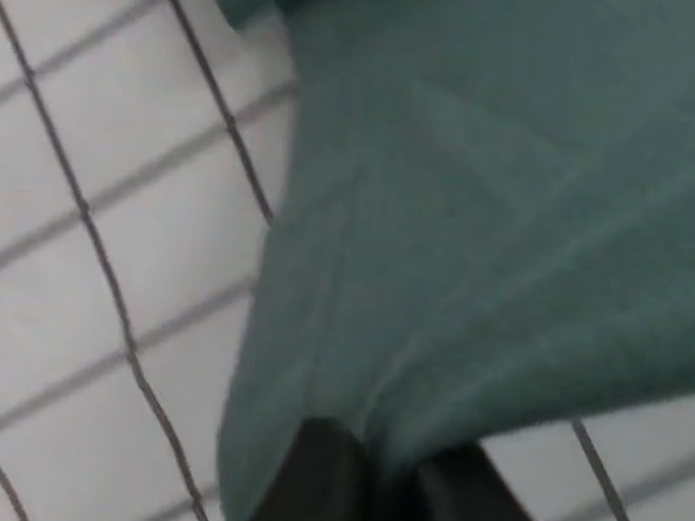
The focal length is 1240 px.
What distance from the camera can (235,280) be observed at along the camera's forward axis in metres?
0.318

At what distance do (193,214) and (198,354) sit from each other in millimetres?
36

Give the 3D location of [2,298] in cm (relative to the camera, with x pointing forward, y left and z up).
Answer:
(34.1, 9.5, -1.0)

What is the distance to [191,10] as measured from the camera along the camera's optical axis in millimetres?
329

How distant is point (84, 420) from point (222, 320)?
47 millimetres

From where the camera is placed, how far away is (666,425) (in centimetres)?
28.1

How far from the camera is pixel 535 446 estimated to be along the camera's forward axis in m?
0.290

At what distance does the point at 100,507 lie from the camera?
32.7 cm

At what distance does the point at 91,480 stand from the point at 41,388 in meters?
0.028

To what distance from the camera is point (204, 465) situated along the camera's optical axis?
31.8 cm

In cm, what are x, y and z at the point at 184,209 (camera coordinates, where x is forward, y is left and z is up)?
(32.5, 4.3, 1.4)

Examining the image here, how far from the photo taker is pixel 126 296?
329mm

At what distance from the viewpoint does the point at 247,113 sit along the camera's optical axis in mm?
321

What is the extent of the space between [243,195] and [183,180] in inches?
0.71

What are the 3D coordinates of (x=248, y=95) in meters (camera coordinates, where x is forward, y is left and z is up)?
(0.322, 0.026, 0.043)

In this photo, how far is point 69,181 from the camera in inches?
13.31
